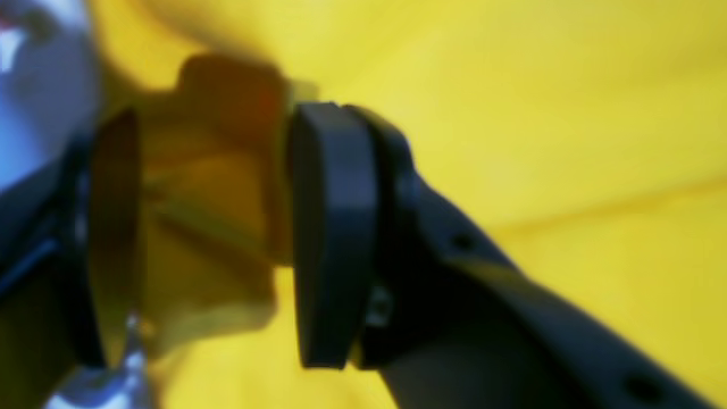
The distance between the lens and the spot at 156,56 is 13.3 centimetres.
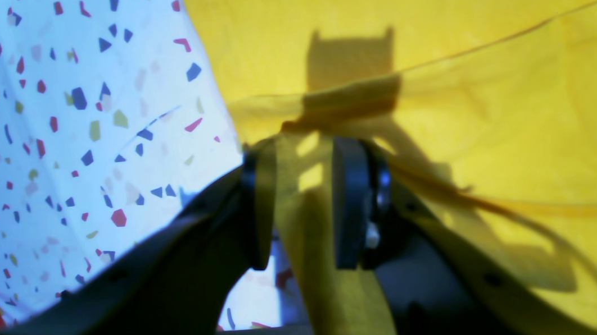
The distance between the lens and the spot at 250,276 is 17.6 centimetres.
